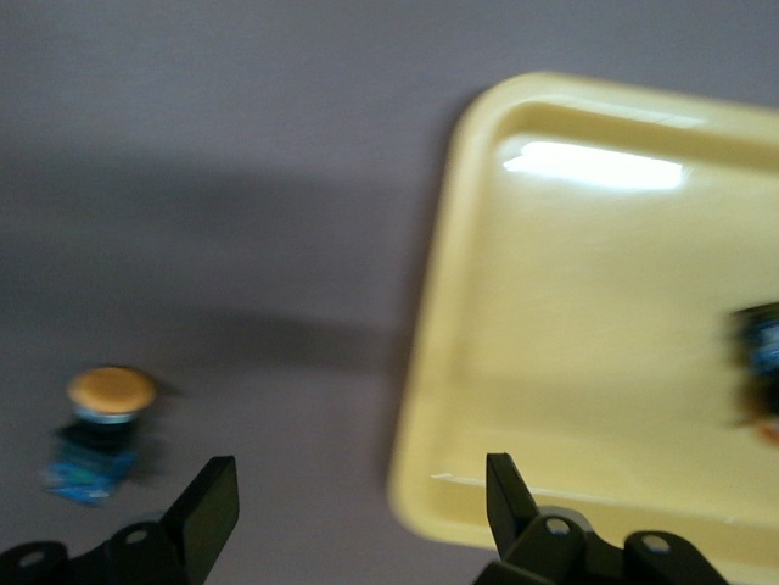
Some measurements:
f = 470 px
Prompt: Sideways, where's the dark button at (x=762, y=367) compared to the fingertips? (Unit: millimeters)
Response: Right: 224 mm

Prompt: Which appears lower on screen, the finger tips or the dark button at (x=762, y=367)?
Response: The finger tips

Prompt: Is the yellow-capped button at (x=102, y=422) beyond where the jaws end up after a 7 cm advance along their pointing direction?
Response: Yes

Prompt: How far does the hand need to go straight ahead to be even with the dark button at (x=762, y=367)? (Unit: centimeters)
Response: 10.3 cm

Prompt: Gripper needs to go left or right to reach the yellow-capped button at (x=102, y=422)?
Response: Left

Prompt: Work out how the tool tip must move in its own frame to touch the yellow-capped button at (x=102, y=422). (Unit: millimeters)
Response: Left: 154 mm; down: 25 mm; forward: 103 mm

